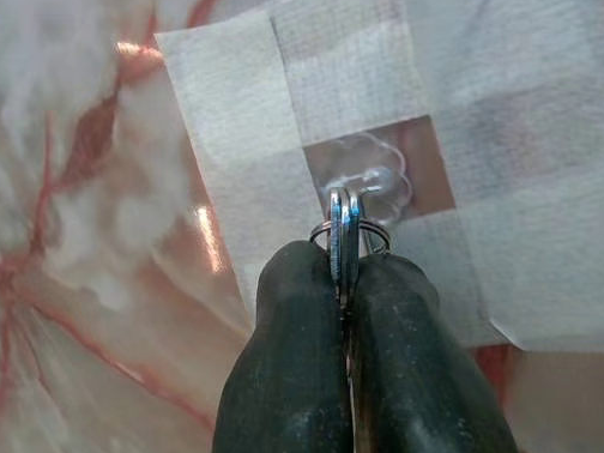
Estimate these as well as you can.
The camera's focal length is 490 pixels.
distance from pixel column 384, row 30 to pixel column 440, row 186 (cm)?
3.6cm
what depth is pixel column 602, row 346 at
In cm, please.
10.4cm
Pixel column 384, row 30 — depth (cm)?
10.6cm
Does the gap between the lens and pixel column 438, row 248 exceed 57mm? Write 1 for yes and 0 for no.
1
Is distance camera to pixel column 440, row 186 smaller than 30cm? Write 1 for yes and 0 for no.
1
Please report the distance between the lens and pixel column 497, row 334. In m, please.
0.113m
